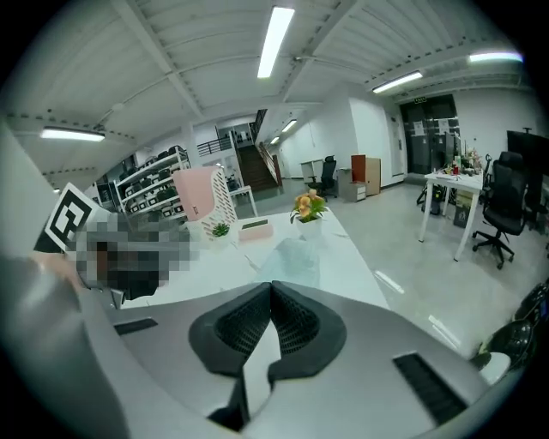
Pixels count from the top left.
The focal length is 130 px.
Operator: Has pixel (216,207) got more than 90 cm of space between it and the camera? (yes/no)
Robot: no
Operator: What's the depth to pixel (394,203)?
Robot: 2.042 m
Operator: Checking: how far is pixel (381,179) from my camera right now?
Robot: 2.814 m
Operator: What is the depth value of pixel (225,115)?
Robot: 2.552 m
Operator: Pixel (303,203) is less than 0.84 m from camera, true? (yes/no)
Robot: yes
